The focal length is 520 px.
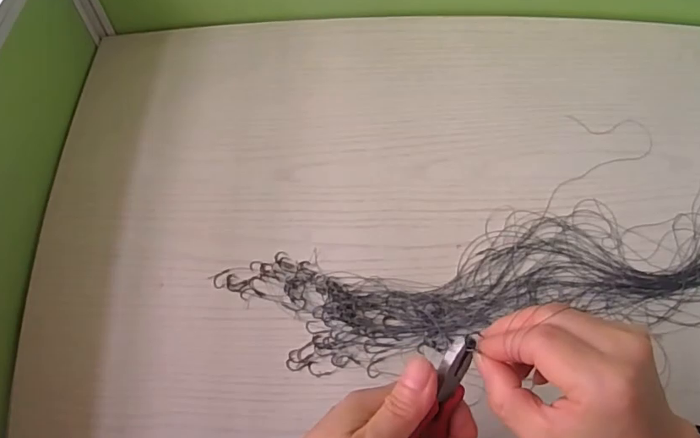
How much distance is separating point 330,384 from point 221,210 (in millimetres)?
156

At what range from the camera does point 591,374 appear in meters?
0.180

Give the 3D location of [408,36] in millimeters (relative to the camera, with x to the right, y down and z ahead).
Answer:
(55, -167, 456)

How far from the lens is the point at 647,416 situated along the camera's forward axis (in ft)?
0.586

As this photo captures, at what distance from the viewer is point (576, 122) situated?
0.410 metres

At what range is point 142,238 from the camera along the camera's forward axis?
388 millimetres

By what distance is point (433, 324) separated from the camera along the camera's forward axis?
0.347m

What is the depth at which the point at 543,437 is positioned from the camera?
0.659 ft

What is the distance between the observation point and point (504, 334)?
8.62 inches

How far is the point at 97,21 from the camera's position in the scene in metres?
0.457

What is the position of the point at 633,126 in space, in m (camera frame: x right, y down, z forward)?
(0.251, -0.075, 0.405)

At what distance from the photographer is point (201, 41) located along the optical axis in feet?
1.529

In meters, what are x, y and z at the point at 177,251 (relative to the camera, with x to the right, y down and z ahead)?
(-0.131, 0.027, 0.382)

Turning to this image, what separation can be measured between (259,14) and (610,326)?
41.0 cm
